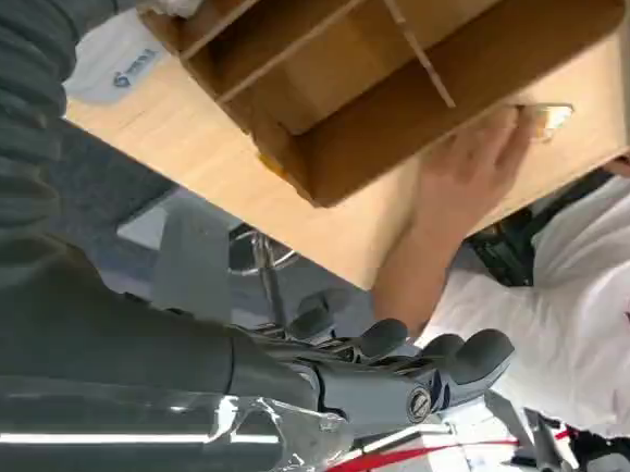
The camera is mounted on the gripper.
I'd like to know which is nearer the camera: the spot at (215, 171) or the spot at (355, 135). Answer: The spot at (355, 135).
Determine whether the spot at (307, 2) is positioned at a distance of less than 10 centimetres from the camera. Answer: No.
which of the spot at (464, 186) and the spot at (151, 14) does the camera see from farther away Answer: The spot at (464, 186).
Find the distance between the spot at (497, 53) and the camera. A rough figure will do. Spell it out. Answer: Twenty-six centimetres.
